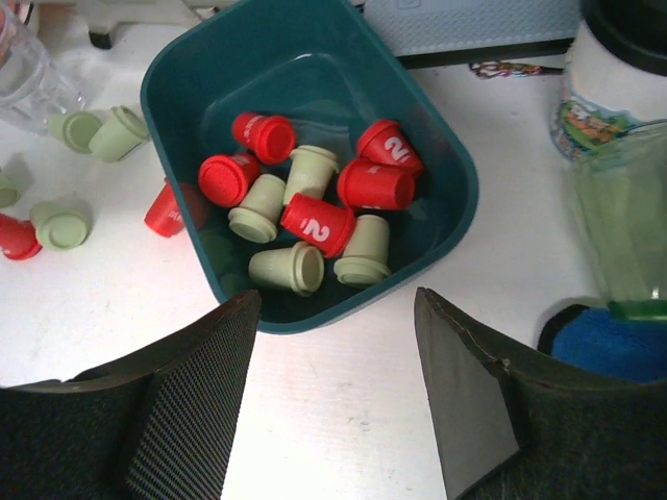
- Would a 40 millimetres gap between the fingers be wide enough for the cup?
1. Yes 2. No
- 1. Yes
- From the camera's view, to reach the blue cloth located at column 596, row 343, which way must the cup travel horizontally?
1. right 2. left
- 1. right
- In the image, should the cup move up or down to reach the dark teal storage basket located at column 306, row 61?
1. up 2. down
- 1. up
- Going by the image alone, is the dark teal storage basket located at column 306, row 61 on the right or the left of the blue cloth located at column 596, row 343?
1. right 2. left
- 2. left
- If the robot picked up the blue cloth located at column 596, row 343 and set it down at the dark teal storage basket located at column 306, row 61, would the object move farther from the camera or closer to the camera?
1. closer 2. farther
- 2. farther
